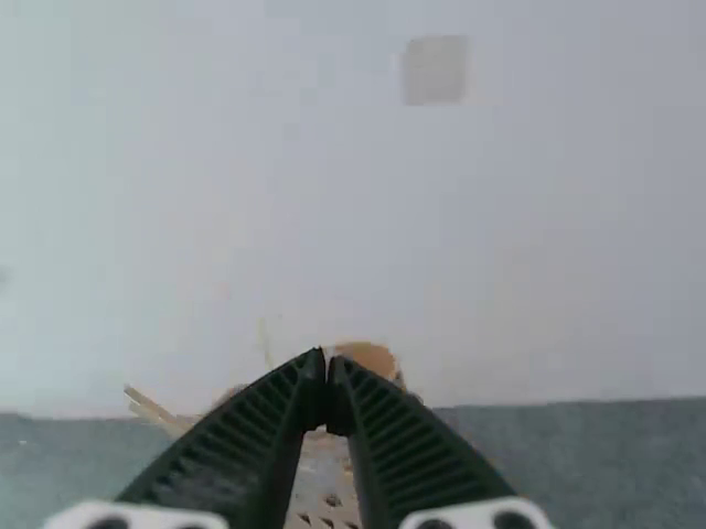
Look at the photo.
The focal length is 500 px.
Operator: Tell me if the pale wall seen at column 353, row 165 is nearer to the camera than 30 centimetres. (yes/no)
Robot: No.
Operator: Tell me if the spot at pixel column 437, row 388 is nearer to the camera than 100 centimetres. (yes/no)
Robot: Yes.
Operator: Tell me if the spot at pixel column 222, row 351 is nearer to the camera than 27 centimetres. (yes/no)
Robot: No.
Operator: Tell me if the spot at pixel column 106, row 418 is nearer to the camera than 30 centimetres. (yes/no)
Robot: No.
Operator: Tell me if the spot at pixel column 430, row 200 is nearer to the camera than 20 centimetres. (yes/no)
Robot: No.
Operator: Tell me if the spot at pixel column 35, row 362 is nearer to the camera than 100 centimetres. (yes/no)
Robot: Yes.
